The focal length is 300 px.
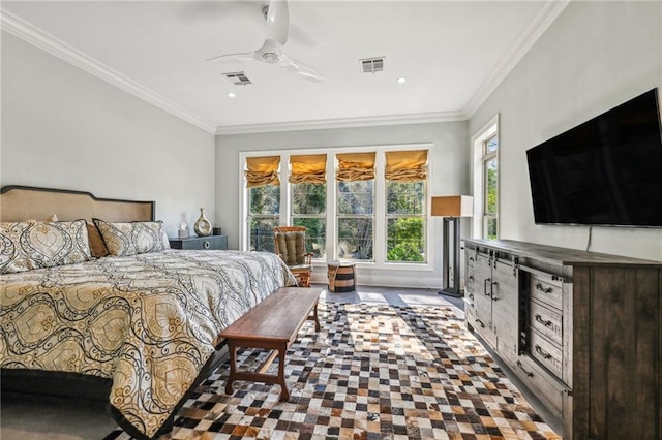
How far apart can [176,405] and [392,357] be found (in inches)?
63.1

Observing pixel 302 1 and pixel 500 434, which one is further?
pixel 302 1

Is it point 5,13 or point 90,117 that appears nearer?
point 5,13

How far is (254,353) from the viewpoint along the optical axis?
2.53 meters

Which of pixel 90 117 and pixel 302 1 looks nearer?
pixel 302 1

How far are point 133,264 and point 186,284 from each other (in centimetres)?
88

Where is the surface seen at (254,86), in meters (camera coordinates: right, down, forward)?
(-0.98, -1.73, 3.85)

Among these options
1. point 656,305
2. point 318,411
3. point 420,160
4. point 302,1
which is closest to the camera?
point 656,305

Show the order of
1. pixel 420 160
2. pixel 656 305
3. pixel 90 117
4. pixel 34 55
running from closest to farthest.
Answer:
1. pixel 656 305
2. pixel 34 55
3. pixel 90 117
4. pixel 420 160

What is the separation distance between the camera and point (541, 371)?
167cm

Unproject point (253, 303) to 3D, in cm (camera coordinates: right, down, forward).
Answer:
(-66, 71, 256)

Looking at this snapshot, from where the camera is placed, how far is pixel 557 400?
1.55 meters

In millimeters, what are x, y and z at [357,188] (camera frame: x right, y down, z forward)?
(468, -559, 5293)

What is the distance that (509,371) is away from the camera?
7.37ft

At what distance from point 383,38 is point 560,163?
187cm

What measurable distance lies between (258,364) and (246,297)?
1.71 feet

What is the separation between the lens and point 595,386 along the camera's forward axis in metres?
1.40

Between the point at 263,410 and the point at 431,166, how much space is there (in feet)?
13.9

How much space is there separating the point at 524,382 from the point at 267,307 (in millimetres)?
1891

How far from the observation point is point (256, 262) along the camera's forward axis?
2.92m

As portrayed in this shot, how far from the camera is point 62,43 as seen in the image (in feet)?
9.59

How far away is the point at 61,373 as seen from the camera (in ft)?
5.36

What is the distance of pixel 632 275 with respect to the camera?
138 cm
